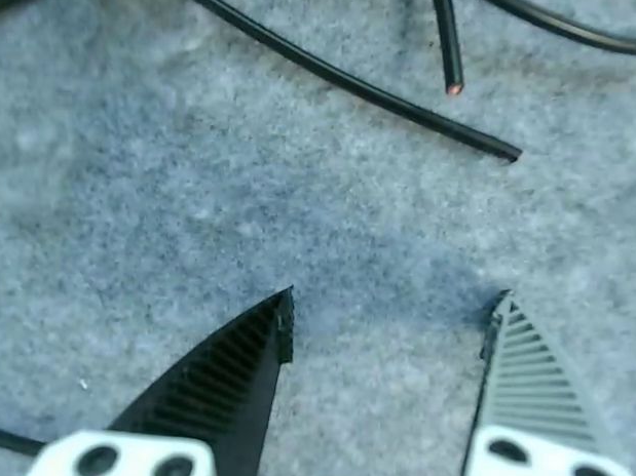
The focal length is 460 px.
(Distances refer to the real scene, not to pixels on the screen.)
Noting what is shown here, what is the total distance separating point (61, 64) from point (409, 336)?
0.470ft

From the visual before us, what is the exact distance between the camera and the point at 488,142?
0.460 ft

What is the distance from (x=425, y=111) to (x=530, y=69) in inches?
1.32

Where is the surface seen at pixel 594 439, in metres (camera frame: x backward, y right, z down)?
(-0.079, 0.047, 0.034)

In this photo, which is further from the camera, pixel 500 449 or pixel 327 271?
pixel 327 271

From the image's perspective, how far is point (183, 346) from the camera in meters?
0.15

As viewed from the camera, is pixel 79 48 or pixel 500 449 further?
pixel 79 48

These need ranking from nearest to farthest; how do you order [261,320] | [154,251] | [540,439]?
[540,439], [261,320], [154,251]

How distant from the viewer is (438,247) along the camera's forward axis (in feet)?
0.48

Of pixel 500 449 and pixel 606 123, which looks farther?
pixel 606 123

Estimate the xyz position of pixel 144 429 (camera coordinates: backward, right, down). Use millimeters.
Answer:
(-83, -31, 34)

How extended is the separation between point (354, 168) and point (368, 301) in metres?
0.04

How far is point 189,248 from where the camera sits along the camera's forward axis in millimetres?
153

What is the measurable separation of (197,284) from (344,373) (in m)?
0.06

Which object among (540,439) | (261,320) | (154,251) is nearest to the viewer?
(540,439)

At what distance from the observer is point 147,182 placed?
153mm

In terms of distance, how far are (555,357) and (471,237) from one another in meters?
0.05

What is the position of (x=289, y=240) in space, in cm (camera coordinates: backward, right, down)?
(-15.0, -0.9, 0.1)

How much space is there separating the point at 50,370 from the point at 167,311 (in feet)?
0.15

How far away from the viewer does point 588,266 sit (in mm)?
143

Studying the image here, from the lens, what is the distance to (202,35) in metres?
0.15

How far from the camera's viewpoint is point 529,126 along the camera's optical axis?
141 millimetres

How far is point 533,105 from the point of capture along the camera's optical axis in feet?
0.46
